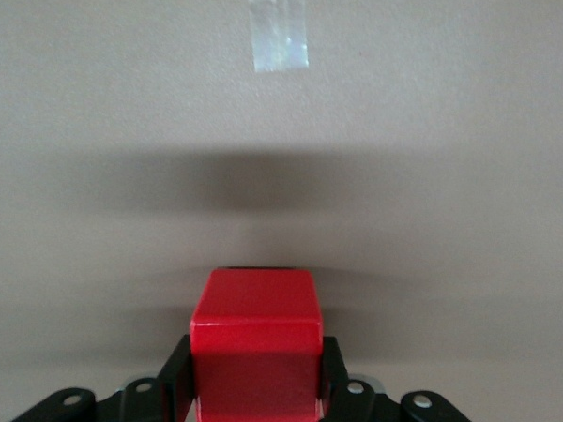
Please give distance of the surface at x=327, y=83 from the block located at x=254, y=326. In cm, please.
10.8 cm.

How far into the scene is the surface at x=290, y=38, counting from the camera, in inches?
6.2 in.

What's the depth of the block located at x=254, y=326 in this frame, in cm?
13.4 cm.

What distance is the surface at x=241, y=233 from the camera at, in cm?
17.7 cm.

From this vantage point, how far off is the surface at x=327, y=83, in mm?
163 mm.

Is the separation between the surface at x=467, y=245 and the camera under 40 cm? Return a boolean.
True

